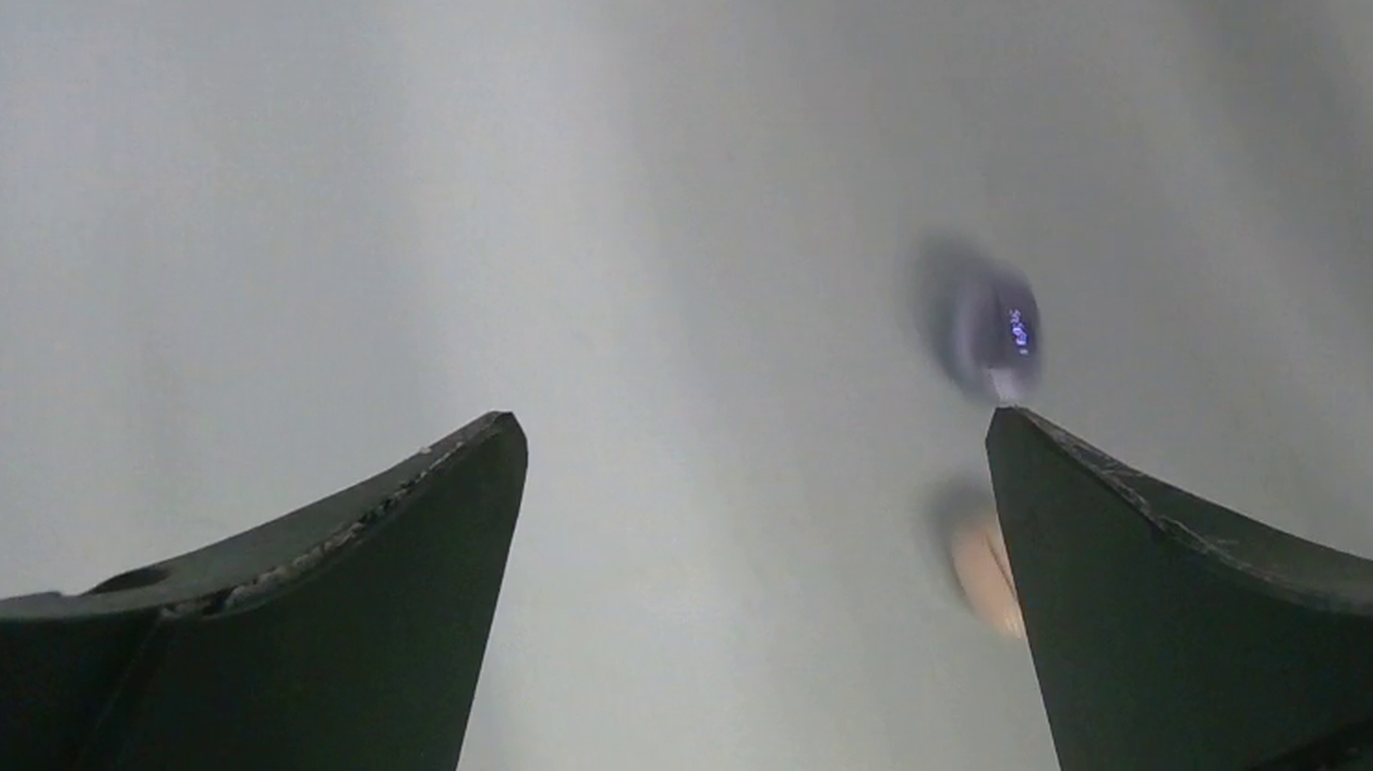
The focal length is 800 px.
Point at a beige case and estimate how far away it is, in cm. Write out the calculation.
Location: (984, 578)
Opposite edges: (969, 517), (997, 632)
Apparent size = sqrt((997 - 969)^2 + (632 - 517)^2) = 118 px
True size: about 5.6 cm
Depth = focal length * true size / apparent size = 800 * 5.6 / 118 = 38.0 cm
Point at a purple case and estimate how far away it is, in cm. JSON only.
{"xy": [997, 331], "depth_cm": 38.4}
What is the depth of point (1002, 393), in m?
0.402
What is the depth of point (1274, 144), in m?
0.482
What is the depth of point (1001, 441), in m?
0.142
